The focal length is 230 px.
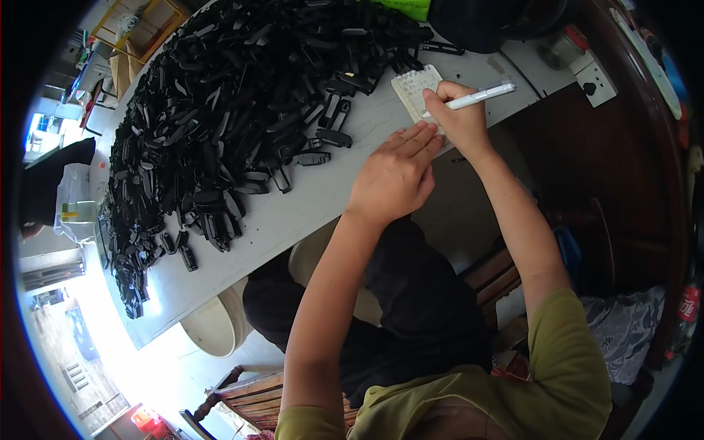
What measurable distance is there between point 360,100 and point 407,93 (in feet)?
0.215

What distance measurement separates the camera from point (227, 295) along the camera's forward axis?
564 mm

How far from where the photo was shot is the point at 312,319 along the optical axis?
22.5cm

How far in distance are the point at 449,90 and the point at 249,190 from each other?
289 millimetres

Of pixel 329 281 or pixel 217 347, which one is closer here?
pixel 329 281

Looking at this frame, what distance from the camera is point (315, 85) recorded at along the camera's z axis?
278 mm

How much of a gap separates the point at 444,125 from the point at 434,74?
103 millimetres

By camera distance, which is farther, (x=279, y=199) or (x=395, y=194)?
(x=279, y=199)

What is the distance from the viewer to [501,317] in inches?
21.00

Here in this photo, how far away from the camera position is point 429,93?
23.1 cm

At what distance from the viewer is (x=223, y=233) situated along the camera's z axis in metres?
0.289

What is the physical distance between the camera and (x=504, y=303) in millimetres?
525

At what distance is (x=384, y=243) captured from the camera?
13.27 inches

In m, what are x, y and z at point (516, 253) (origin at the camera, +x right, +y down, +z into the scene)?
(0.213, 0.045, 0.266)

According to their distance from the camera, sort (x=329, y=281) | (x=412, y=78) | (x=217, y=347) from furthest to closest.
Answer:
(x=217, y=347) > (x=412, y=78) > (x=329, y=281)

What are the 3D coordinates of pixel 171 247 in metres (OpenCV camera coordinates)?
(-0.366, 0.048, 0.308)

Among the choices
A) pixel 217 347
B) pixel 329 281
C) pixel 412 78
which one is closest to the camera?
pixel 329 281

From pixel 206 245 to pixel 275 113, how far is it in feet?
0.789

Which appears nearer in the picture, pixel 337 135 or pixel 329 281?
pixel 329 281

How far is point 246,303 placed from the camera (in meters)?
0.417

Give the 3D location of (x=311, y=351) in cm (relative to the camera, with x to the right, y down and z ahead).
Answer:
(-5.9, 14.1, 21.3)

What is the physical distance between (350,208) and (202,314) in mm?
916

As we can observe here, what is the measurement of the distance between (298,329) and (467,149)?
288mm
